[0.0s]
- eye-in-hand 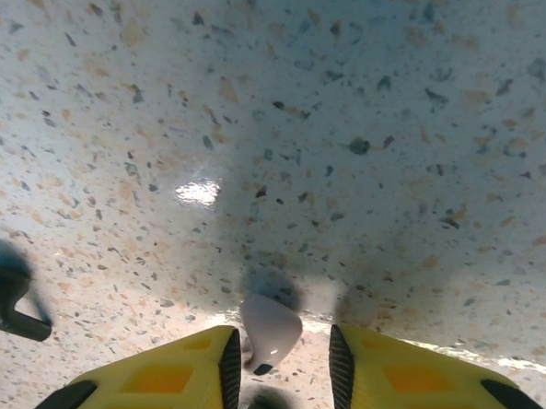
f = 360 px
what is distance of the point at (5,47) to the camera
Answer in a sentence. The camera depth at the point at (5,47) is 0.075 metres.
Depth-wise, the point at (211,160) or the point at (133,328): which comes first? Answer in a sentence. From the camera's viewpoint, the closer of the point at (211,160) and the point at (133,328) is the point at (211,160).
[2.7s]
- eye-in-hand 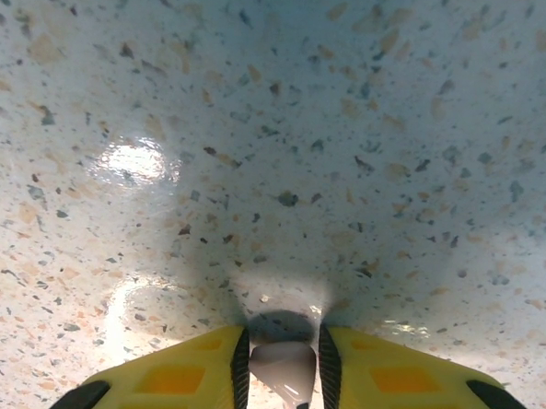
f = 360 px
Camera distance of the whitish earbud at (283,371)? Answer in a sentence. From the viewpoint of this photo, the whitish earbud at (283,371) is 0.084 metres away.
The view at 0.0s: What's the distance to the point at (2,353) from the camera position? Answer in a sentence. The camera is separated from the point at (2,353) by 0.139 metres.
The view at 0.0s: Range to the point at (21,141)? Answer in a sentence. In camera coordinates, the point at (21,141) has a depth of 0.086 metres.
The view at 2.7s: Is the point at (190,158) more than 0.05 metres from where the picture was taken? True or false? True
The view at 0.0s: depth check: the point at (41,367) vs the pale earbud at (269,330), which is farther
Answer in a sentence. Of the two, the point at (41,367) and the pale earbud at (269,330), the farther is the point at (41,367).
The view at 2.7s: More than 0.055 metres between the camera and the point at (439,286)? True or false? True
